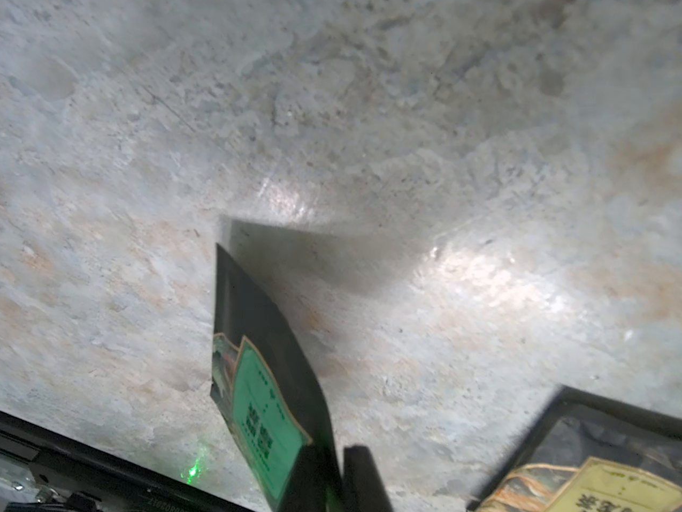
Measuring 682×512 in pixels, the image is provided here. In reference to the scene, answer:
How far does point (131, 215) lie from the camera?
0.122m

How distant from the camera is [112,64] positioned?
9.7 cm

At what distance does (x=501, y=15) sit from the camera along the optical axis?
0.076m

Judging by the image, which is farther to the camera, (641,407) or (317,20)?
(641,407)

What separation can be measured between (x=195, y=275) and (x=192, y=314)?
0.064 ft

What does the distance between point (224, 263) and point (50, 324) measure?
0.352ft

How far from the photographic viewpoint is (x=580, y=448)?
0.434 feet

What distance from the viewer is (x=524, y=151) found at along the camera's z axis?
88 millimetres

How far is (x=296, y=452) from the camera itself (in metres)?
0.092

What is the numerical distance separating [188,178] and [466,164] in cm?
8.1

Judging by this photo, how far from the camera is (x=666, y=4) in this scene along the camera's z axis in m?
0.070

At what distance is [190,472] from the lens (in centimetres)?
20.9

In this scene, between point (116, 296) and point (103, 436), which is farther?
point (103, 436)

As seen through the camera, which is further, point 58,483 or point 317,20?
point 58,483

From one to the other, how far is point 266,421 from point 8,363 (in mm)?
182

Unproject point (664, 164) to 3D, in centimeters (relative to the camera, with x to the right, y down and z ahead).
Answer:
(7.3, -1.9, 8.3)

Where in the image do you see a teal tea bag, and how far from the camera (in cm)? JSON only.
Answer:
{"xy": [265, 411], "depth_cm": 10.4}

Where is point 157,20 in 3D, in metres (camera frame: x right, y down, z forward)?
(-0.046, -0.055, 0.089)
